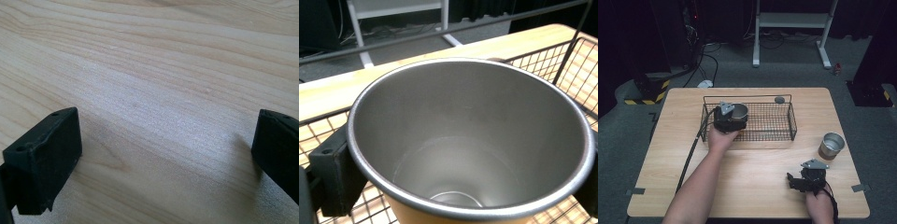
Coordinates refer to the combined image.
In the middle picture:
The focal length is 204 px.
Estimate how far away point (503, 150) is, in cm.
10.3
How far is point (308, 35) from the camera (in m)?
1.34
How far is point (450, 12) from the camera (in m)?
2.03
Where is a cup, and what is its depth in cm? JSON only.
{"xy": [470, 140], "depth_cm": 12.1}
